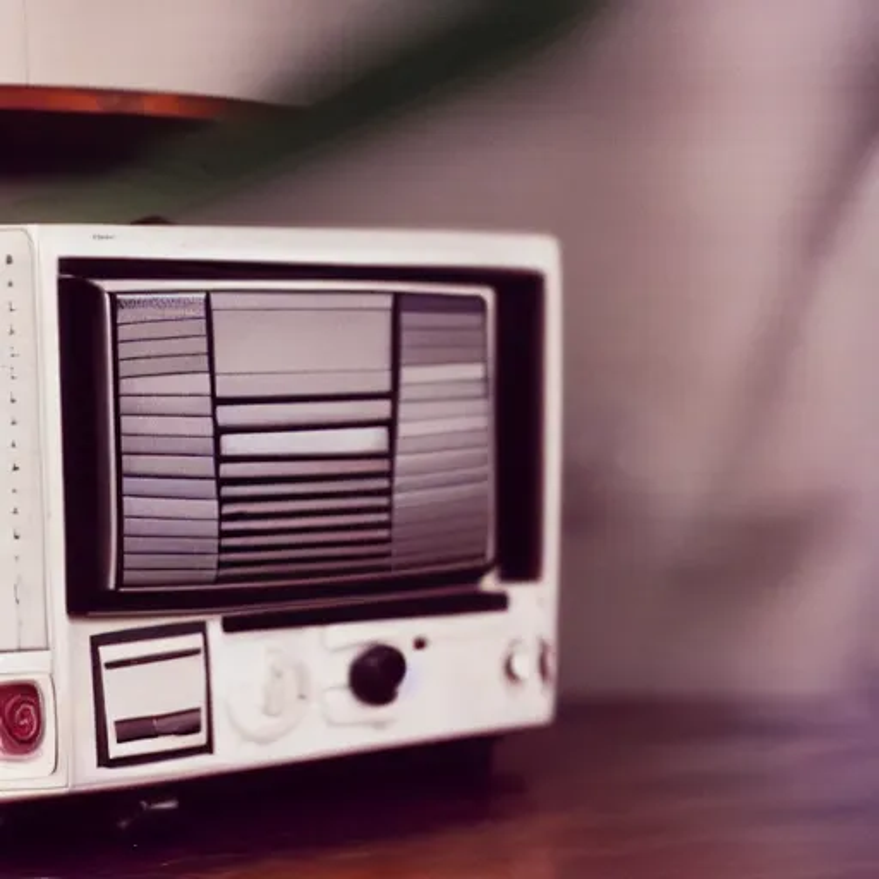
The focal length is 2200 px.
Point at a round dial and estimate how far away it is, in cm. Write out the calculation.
Pixel: (378, 675)
Edge pixels: (361, 701), (394, 648)
Size in the image = √((394 - 361)² + (701 - 648)²) = 62 px
Physical size ≈ 2.6 cm
Distance from the camera = focal length · physical size / size in the image = 2200 · 2.6 / 62 = 92.3 cm
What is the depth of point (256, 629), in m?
0.898
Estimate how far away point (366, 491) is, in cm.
92.2
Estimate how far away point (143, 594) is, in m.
0.879
